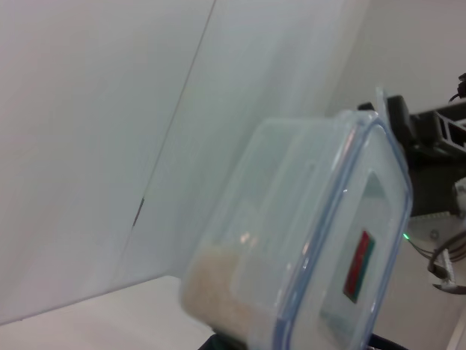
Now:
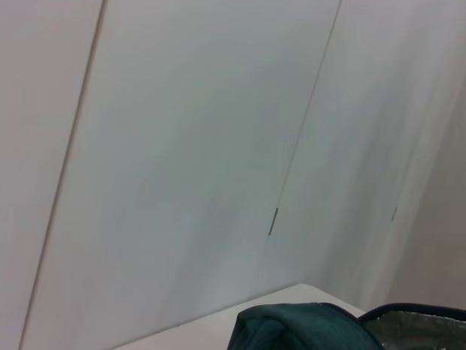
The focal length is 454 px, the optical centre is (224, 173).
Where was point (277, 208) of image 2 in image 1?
[143, 199]
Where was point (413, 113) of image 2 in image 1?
[285, 116]
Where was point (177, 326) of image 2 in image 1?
[21, 320]
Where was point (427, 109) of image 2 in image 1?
[298, 113]
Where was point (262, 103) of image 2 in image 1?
[128, 89]
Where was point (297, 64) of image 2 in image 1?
[168, 55]
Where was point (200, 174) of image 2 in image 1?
[53, 158]
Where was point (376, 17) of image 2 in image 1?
[251, 19]
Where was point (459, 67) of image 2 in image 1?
[329, 77]
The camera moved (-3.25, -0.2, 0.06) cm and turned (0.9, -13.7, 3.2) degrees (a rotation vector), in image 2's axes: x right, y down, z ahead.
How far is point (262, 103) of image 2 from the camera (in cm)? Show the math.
In image 1: (128, 89)
Lens distortion: small
With the camera's turn undone = (128, 89) rotated by (-0.9, 13.7, -3.2) degrees = (234, 101)
Shift in x = 234 - 262 = -28 px
Pixels from centre = 234 - 224 = 10 px
Depth = (focal length * move right - pixels from centre * move ahead) / shift = (454 * (-3.25) - 10 * 0.06) / (-28) = (-1475.5 - 0.6) / (-28) = -1476.1 / (-28) = 52.7 cm
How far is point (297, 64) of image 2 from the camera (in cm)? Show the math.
In image 1: (168, 55)
Lens distortion: small
With the camera's turn undone = (168, 55) rotated by (-0.9, 13.7, -3.2) degrees = (271, 63)
Shift in x = 271 - 297 = -26 px
Pixels from centre = 271 - 224 = 47 px
Depth = (focal length * move right - pixels from centre * move ahead) / shift = (454 * (-3.25) - 47 * 0.06) / (-26) = (-1475.5 - 2.82) / (-26) = -1478.32 / (-26) = 56.9 cm
